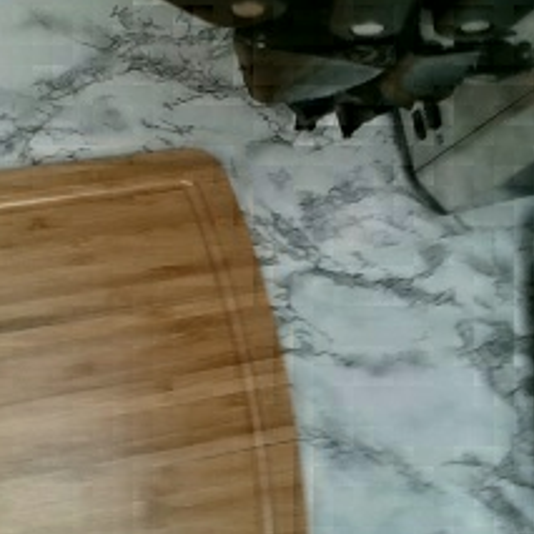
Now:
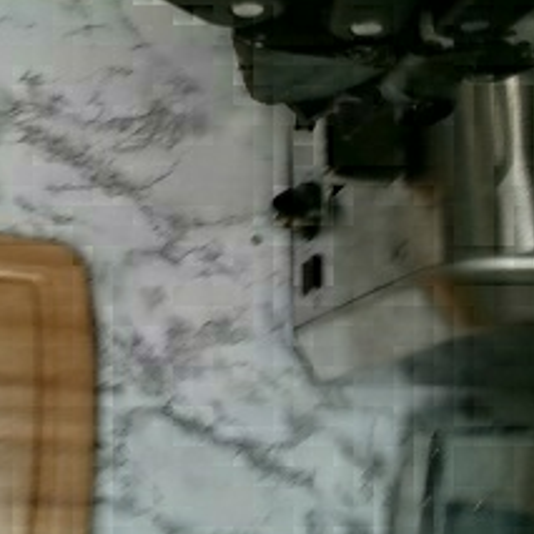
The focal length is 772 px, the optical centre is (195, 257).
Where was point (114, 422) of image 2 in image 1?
[276, 288]
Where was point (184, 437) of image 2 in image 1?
[338, 287]
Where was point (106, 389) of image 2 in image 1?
[263, 263]
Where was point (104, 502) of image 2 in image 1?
[288, 352]
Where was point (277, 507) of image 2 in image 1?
[430, 325]
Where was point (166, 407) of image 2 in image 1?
[317, 266]
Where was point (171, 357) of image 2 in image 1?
[309, 224]
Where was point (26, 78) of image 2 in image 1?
[116, 13]
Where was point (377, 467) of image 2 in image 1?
[505, 274]
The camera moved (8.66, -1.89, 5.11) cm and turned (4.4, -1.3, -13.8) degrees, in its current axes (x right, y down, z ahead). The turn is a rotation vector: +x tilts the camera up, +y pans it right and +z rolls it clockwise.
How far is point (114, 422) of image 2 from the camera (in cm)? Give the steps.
Same point in image 1: (276, 288)
Lens distortion: small
Corrected for the turn = (276, 288) rotated by (-4.4, 1.3, 13.8) degrees = (277, 368)
Shift in x = 277 - 114 = 163 px
Pixels from centre = 277 - 195 = 82 px
Depth = (focal length × move right - pixels from centre × move ahead) / shift = (772 × 8.66 - 82 × 5.11) / 163 = (6685.52 - 419.02) / 163 = 6266.5 / 163 = 38.4 cm
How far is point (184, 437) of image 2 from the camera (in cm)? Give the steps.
Same point in image 1: (338, 287)
Lens distortion: small
Corrected for the turn = (338, 287) rotated by (-4.4, 1.3, 13.8) degrees = (339, 382)
Shift in x = 339 - 184 = 155 px
Pixels from centre = 339 - 195 = 144 px
Depth = (focal length × move right - pixels from centre × move ahead) / shift = (772 × 8.66 - 144 × 5.11) / 155 = (6685.52 - 735.84) / 155 = 5949.68 / 155 = 38.4 cm
